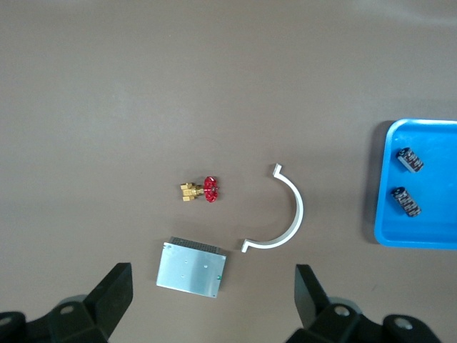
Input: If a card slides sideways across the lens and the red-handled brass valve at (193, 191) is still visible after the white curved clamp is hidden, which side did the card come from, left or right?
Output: Right.
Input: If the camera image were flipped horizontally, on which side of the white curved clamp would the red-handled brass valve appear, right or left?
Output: Right.
